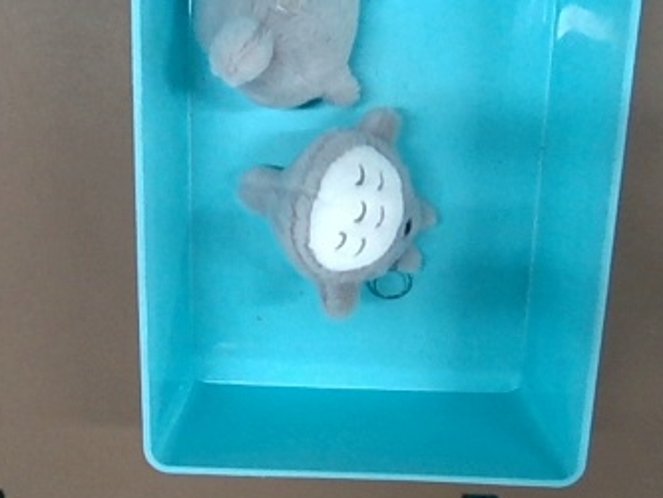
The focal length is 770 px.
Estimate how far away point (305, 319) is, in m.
0.507
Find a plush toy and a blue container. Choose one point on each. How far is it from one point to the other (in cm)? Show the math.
Plush toy: pixel (277, 8), depth ≈ 39.9 cm
Blue container: pixel (498, 28), depth ≈ 46.0 cm
Offset in the image plane ≈ 13.2 cm
Depth offset = 46.0 - 39.9 = 6.1 cm
Distance = sqrt(offset in the image plane^2 + depth offset^2) = sqrt(13.2^2 + 6.1^2) = 14.5 cm
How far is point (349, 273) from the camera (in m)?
0.432
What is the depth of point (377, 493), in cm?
52.8
